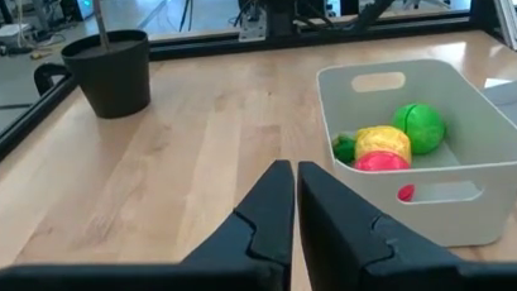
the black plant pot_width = 4 inches
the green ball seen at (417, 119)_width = 2 inches
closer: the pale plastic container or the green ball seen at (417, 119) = the pale plastic container
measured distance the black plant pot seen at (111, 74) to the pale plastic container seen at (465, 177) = 17 inches
